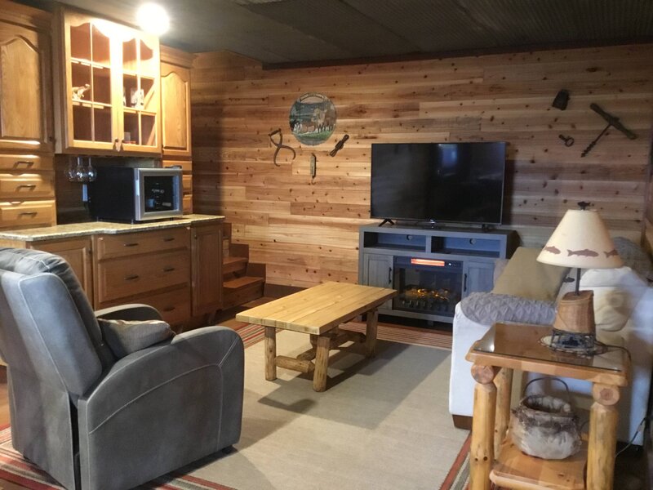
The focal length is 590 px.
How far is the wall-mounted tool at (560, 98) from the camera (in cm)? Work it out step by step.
Opposite edges: (566, 89), (557, 109)
Physical size parallel to the image plane ≈ 17.7 cm
Size in the image = √((566 − 557)² + (109 − 89)²) = 22 px
Depth = focal length × physical size / size in the image = 590 × 17.7 / 22 = 474.7 cm
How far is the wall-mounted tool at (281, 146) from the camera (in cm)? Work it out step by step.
Opposite edges: (278, 128), (292, 159)
Physical size parallel to the image plane ≈ 34.4 cm
Size in the image = √((292 − 278)² + (159 − 128)²) = 34 px
Depth = focal length × physical size / size in the image = 590 × 34.4 / 34 = 596.9 cm
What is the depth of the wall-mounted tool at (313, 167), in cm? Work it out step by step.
Opposite edges: (312, 152), (312, 180)
Physical size parallel to the image plane ≈ 26.6 cm
Size in the image = 180 − 152 = 28 px
Depth = focal length × physical size / size in the image = 590 × 26.6 / 28 = 560.5 cm
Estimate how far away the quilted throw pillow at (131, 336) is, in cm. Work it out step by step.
Opposite edges: (107, 345), (166, 322)
Physical size parallel to the image plane ≈ 25.6 cm
Size in the image = √((166 − 107)² + (345 − 322)²) = 63 px
Depth = focal length × physical size / size in the image = 590 × 25.6 / 63 = 239.7 cm
